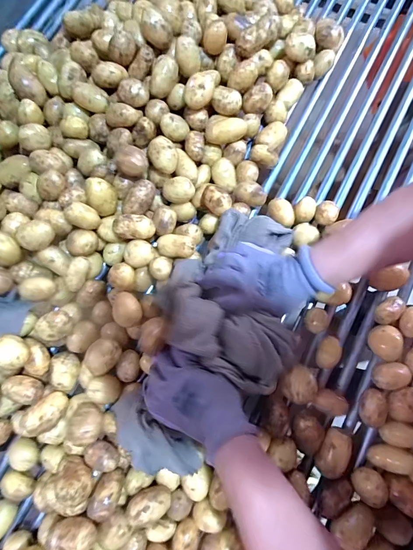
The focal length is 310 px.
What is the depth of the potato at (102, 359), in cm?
41.8
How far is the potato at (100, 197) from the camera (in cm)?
43.8
